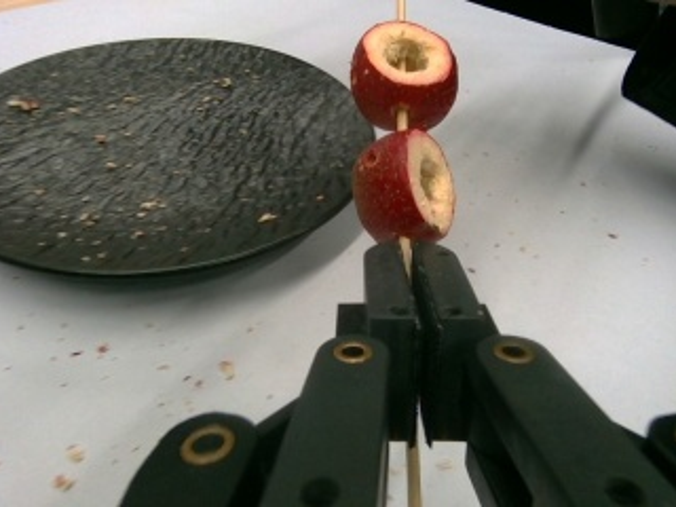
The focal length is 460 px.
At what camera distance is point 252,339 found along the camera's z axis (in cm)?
17.8

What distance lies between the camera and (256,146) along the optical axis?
251 millimetres

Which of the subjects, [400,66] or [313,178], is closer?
[400,66]

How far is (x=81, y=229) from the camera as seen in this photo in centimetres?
19.2

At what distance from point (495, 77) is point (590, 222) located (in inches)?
6.85

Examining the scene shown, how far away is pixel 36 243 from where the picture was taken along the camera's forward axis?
0.177m

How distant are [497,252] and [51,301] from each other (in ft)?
0.638

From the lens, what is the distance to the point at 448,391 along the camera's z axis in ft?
0.240

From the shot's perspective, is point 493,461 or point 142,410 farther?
point 142,410

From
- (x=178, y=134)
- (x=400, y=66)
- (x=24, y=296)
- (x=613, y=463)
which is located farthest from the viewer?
(x=178, y=134)

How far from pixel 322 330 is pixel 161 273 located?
0.064 metres

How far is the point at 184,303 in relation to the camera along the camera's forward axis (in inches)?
7.39

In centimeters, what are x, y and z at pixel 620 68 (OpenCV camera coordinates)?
(25.5, -16.7, 39.9)

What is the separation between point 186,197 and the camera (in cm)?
21.8

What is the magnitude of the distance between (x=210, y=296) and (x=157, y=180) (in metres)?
0.071

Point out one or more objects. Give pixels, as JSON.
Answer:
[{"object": "thin wooden stick", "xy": [400, 119]}]

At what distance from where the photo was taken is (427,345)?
7.7 centimetres

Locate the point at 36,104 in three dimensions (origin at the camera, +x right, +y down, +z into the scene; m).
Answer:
(-0.160, -0.079, 0.250)
